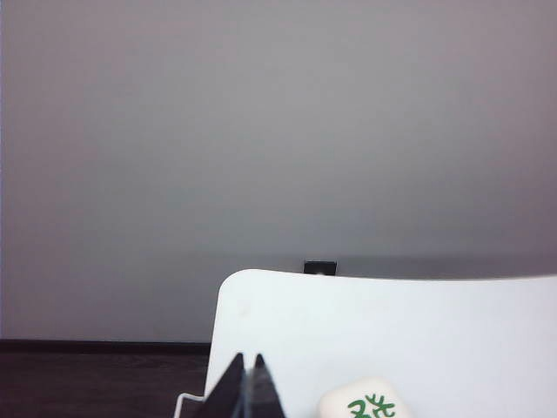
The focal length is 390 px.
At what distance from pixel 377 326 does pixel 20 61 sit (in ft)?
2.663

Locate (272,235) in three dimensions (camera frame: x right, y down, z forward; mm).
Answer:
(-33, 65, 1010)

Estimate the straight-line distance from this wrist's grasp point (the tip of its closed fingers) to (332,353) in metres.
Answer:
0.431

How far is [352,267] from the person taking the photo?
3.503ft

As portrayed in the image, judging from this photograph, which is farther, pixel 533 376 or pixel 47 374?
pixel 47 374

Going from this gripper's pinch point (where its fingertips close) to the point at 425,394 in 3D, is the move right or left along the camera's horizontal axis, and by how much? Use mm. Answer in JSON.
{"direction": "right", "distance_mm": 169}

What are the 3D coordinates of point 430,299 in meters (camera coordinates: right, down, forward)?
(0.212, 0.131, 0.581)

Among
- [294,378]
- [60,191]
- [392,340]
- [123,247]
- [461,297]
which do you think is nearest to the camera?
[294,378]

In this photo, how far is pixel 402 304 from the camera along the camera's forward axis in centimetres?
57.1

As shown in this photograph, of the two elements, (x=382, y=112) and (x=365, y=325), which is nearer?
(x=365, y=325)

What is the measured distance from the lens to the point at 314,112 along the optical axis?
0.833 meters

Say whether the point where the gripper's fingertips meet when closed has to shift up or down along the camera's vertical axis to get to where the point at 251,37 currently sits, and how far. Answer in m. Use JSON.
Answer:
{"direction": "up", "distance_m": 0.364}

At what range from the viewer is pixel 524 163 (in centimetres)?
90.3

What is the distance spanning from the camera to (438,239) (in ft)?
3.341

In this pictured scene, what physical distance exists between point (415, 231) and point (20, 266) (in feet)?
3.393

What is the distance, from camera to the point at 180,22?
73.5 centimetres

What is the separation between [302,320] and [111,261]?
2.297 feet

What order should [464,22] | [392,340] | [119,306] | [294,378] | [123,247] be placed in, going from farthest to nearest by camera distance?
[119,306] > [123,247] > [464,22] > [392,340] > [294,378]

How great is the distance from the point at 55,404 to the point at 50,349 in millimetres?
184

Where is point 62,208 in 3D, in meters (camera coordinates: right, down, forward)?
(-0.536, -0.003, 0.952)

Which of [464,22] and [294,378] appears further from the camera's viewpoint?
[464,22]

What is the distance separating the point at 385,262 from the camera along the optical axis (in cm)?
105.8

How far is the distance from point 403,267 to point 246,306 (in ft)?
2.081

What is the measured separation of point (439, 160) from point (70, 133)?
0.813 m

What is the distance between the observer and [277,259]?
1.054m

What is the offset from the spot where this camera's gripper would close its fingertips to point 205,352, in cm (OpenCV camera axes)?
(-24.4, 41.1, 115.7)

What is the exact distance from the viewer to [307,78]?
0.795m
